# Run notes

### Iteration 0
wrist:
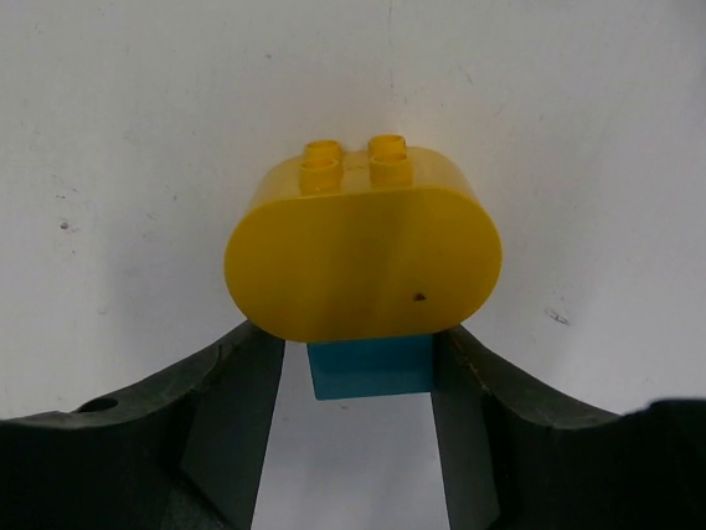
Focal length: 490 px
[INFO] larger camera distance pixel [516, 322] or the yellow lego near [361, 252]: pixel [516, 322]
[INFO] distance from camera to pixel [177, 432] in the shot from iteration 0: 7cm

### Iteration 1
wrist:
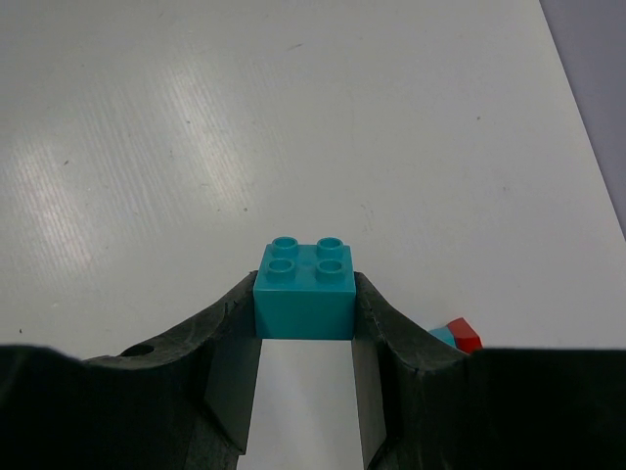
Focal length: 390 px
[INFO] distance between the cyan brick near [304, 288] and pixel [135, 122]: 27cm
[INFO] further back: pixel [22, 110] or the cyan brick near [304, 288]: pixel [22, 110]

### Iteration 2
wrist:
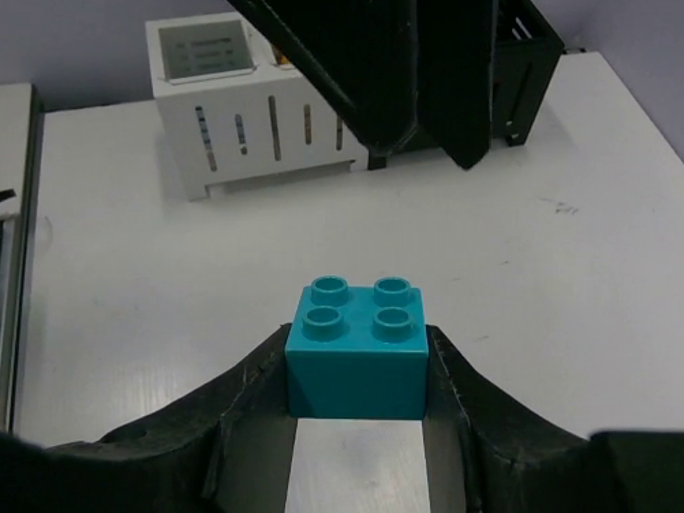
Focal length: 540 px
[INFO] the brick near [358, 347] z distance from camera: 12cm

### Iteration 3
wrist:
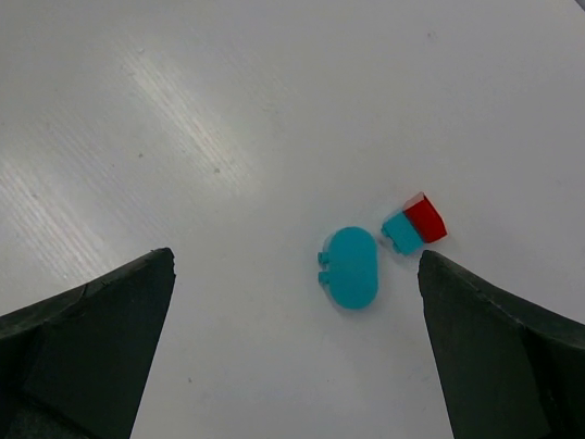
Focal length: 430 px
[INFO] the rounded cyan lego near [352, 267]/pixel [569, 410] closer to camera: pixel [569, 410]

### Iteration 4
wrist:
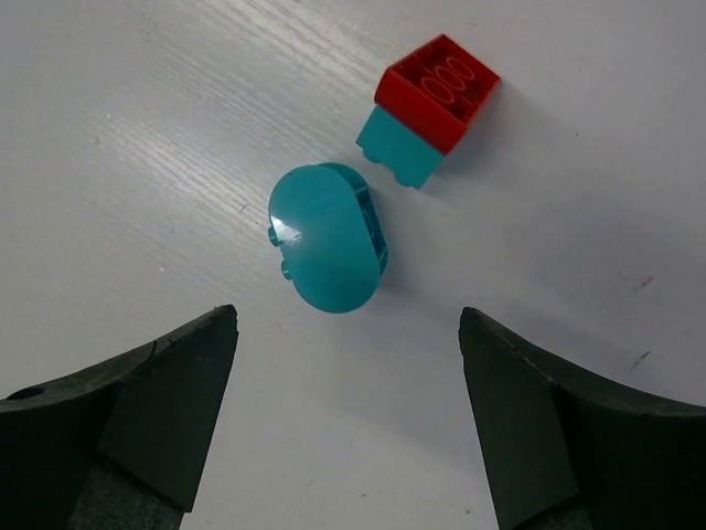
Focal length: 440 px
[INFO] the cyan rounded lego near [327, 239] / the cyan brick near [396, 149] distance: 4cm
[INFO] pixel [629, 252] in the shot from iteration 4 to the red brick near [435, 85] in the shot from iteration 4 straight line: 11cm
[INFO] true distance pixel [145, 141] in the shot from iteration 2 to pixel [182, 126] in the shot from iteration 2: 15cm
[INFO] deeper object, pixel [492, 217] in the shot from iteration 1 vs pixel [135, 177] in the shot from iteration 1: pixel [492, 217] in the shot from iteration 1
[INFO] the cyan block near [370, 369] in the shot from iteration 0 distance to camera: 13cm
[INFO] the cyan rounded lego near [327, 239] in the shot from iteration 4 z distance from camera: 18cm
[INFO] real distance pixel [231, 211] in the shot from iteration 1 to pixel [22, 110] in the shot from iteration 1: 17cm
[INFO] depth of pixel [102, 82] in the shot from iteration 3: 36cm
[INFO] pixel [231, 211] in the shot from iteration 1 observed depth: 33cm
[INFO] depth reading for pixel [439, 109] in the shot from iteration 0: 12cm
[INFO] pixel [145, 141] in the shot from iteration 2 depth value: 60cm
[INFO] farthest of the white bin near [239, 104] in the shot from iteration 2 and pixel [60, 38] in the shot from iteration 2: pixel [60, 38] in the shot from iteration 2
